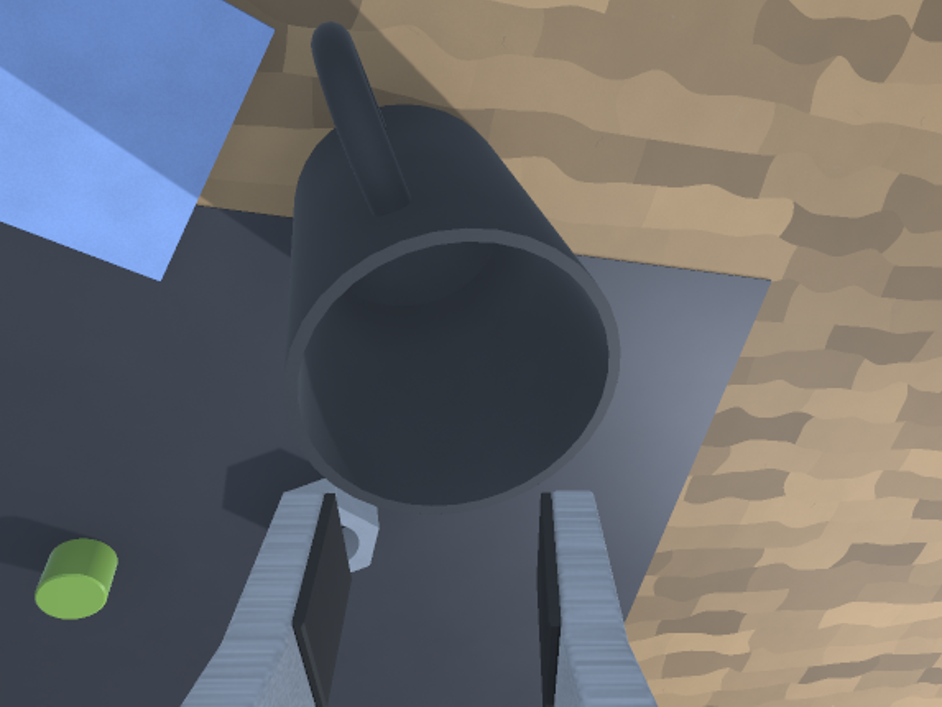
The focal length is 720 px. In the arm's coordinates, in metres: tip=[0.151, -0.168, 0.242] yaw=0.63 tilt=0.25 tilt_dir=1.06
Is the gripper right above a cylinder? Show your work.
Cylinder: pixel (76, 579)
Where the gripper would land: (374, 214)
Error right in the image: about -0.130 m
Error up in the image: about -0.137 m
Image right, in the arm's axes = (cos(yaw), sin(yaw)) = (cos(0.63), sin(0.63)) = (0.808, 0.589)
Image up, in the arm's axes = (-sin(yaw), cos(yaw)) = (-0.589, 0.808)
Move = error right * image right + error up * image up = -0.130 * (0.808, 0.589) + (-0.137) * (-0.589, 0.808) = (-0.024, -0.187) m
Target = tip + move = (0.151, -0.168) + (-0.024, -0.187) = (0.127, -0.355) m
Length of the move = sqrt((-0.024)^2 + (-0.187)^2) = 0.189 m
Lined up (within 0.02 m)? 0.189 >= 0.02, so no
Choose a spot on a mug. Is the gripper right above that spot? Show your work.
Mug: pixel (438, 326)
Where the gripper would land: (374, 214)
Error right in the image: about 0.019 m
Error up in the image: about -0.039 m
Image right, in the arm's axes = (cos(yaw), sin(yaw)) = (cos(0.63), sin(0.63)) = (0.808, 0.589)
Image up, in the arm's axes = (-sin(yaw), cos(yaw)) = (-0.589, 0.808)
Move = error right * image right + error up * image up = 0.019 * (0.808, 0.589) + (-0.039) * (-0.589, 0.808) = (0.038, -0.020) m
Target = tip + move = (0.151, -0.168) + (0.038, -0.020) = (0.189, -0.188) m
Length of the move = sqrt(0.038^2 + (-0.020)^2) = 0.043 m
Lined up (within 0.02 m)? 0.043 >= 0.02, so no
